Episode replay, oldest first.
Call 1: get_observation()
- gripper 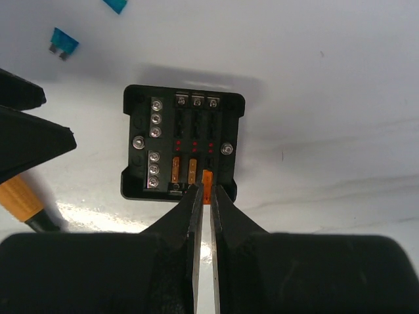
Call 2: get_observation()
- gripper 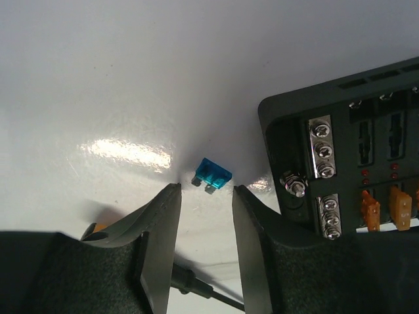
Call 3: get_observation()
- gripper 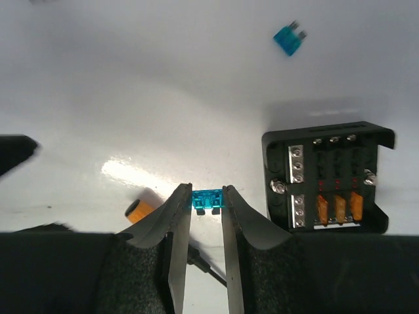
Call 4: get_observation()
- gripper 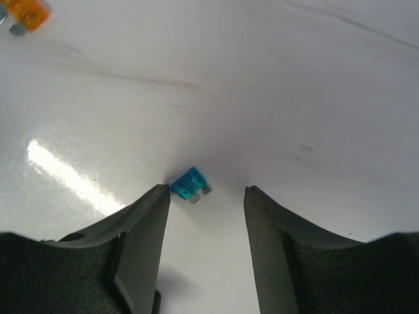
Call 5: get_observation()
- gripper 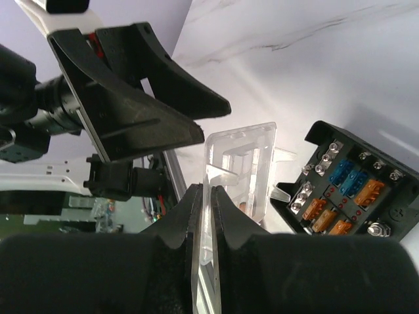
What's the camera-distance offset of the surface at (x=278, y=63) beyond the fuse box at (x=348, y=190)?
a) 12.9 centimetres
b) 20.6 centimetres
a) 12.9 centimetres
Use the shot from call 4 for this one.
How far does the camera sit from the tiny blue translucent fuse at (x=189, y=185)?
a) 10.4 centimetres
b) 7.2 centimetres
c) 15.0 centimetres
c) 15.0 centimetres
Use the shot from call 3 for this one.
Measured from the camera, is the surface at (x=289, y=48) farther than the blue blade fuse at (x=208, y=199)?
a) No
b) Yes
b) Yes
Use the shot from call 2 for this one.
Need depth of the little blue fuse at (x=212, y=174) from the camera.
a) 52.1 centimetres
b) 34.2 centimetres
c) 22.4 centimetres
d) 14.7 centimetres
d) 14.7 centimetres
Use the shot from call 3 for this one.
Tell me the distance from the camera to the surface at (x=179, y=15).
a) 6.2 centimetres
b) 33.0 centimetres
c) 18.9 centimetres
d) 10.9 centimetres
c) 18.9 centimetres
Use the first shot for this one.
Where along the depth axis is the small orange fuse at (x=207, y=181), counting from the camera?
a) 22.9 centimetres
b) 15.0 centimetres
b) 15.0 centimetres
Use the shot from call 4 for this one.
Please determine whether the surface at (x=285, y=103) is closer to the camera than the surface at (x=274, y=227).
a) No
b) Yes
a) No
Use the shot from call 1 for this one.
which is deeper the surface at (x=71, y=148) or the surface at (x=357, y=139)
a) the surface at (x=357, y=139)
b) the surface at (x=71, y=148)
a) the surface at (x=357, y=139)
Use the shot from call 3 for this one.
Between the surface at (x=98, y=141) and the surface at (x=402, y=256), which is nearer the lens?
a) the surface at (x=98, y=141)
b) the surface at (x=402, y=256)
b) the surface at (x=402, y=256)
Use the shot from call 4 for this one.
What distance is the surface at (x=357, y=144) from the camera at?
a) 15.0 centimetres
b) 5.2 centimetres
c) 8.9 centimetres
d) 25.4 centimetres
a) 15.0 centimetres
